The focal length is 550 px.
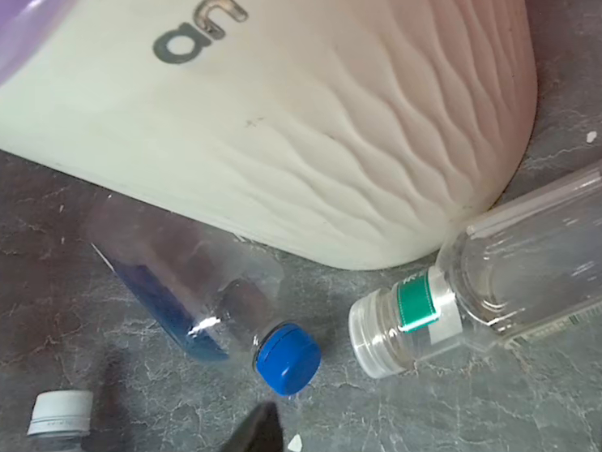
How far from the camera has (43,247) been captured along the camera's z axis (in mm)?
514

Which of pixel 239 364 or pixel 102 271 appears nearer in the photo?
pixel 239 364

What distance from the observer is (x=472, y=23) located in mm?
195

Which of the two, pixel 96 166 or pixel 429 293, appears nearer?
pixel 96 166

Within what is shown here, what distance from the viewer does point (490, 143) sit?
264 millimetres

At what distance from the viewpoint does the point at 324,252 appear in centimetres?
30.7

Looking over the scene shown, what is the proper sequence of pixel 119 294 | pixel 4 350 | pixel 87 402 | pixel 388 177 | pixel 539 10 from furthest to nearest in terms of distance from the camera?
pixel 4 350 > pixel 119 294 > pixel 87 402 > pixel 539 10 > pixel 388 177

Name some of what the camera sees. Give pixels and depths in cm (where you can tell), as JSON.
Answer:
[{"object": "blue-cap bottle", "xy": [214, 298], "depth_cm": 32.8}, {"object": "green-band bottle", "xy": [515, 290]}]

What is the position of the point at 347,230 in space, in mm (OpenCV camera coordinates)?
(23, 1, 268)

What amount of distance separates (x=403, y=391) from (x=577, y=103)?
0.623 ft

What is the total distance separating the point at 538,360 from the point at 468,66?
0.160 metres

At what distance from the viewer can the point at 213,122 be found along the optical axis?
0.166 m

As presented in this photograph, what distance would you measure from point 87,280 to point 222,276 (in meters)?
0.184

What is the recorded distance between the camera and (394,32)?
0.543 feet

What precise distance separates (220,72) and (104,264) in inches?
13.80

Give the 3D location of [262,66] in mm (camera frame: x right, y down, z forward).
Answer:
(-10, -41, 151)

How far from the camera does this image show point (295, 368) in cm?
31.5

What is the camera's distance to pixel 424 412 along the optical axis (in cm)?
31.2
